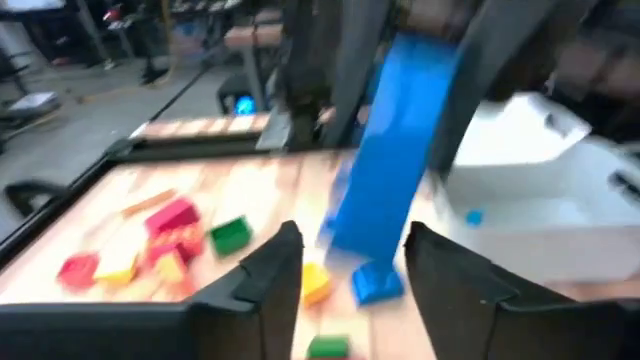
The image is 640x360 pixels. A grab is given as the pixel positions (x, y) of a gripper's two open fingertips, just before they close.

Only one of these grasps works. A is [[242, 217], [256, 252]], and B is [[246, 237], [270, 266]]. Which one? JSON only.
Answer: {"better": "A", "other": "finger_hits_object"}

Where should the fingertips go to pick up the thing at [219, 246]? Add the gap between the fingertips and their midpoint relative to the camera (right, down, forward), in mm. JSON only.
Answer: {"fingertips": [[210, 256], [257, 230]], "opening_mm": 63, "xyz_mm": [-107, 73, 393]}

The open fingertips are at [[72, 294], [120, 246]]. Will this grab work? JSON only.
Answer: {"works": false, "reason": "slips"}

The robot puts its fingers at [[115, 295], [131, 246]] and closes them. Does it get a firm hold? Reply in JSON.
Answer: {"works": true}

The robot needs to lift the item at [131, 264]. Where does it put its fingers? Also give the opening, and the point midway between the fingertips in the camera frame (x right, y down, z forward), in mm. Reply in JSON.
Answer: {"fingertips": [[101, 297], [141, 247]], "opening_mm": 73, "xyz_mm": [-233, 102, 374]}

